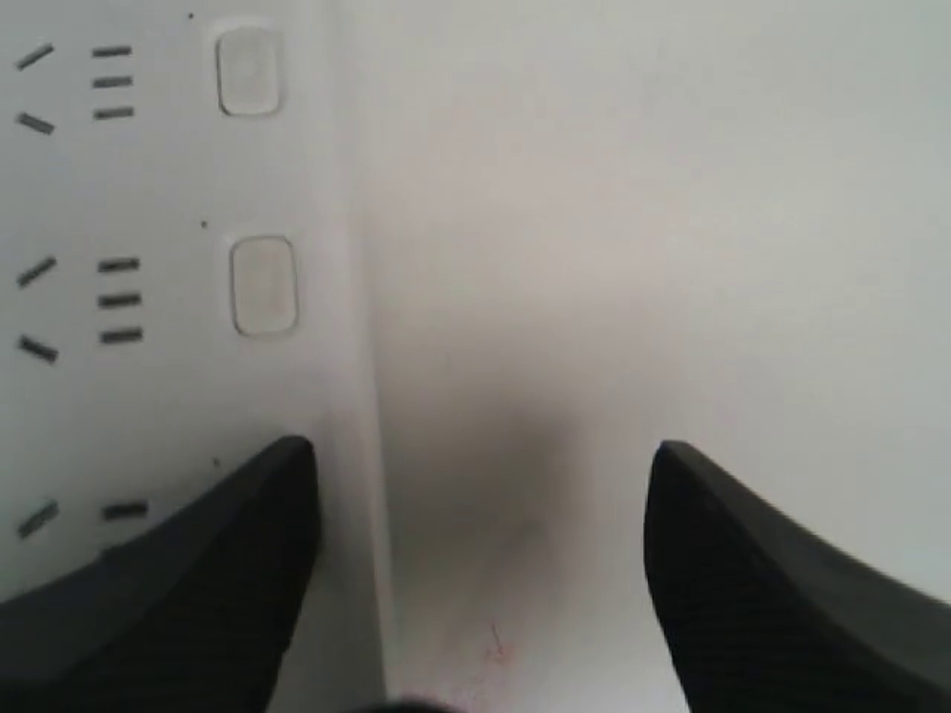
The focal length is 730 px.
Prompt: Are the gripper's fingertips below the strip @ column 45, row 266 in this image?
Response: yes

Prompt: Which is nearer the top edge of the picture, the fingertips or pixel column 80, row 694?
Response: the fingertips

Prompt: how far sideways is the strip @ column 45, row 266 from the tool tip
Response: 0.076 m left

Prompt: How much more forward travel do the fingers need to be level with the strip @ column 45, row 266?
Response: about 0.025 m

